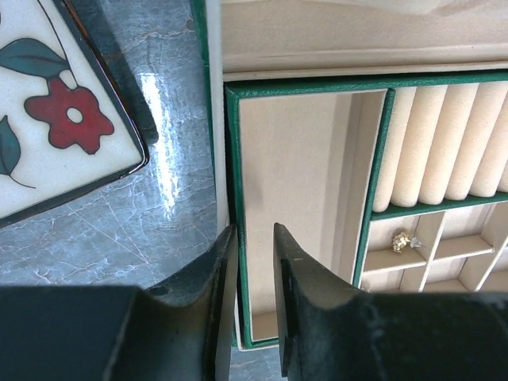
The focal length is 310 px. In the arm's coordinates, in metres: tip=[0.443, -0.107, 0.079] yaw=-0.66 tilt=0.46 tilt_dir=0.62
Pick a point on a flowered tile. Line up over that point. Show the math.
Flowered tile: at (69, 138)
Spot straight below the gripper: (252, 218)
Offset right in the image ~ -0.095 m
Offset up in the image ~ 0.036 m
Image right, in the arm's axes = (cos(yaw), sin(yaw)) = (cos(-0.66), sin(-0.66)) = (0.790, -0.613)
Image up, in the arm's axes = (-sin(yaw), cos(yaw)) = (0.613, 0.790)
Move = offset right * image right + offset up * image up = -0.095 * (0.790, -0.613) + 0.036 * (0.613, 0.790) = (-0.053, 0.087) m
New position = tip + move = (0.443, -0.107) + (-0.053, 0.087) = (0.390, -0.020) m
Length of the move = sqrt((-0.053)**2 + 0.087**2) = 0.102 m
Lined up before the move (within 0.02 m)? 0.102 >= 0.02, so no
